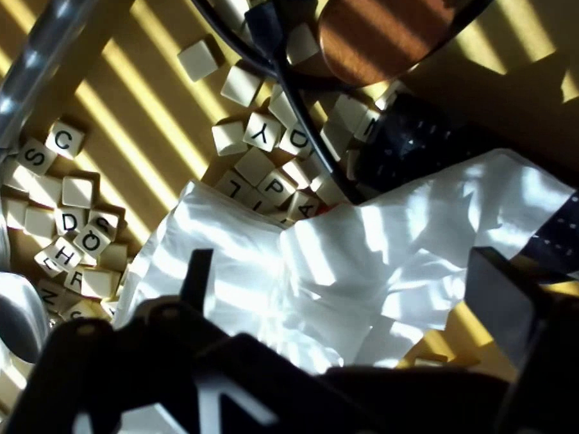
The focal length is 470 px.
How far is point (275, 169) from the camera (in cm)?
28.4
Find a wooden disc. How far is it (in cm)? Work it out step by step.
Location: (387, 19)
Endpoints: (322, 51), (446, 3)
Size in the image = √((446 − 322)² + (51 − 3)²) = 133 px
Real size ≈ 6.5 cm
Depth = focal length × real size / size in the image = 470 × 6.5 / 133 = 23.0 cm
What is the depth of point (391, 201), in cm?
23.8
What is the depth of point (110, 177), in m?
0.30
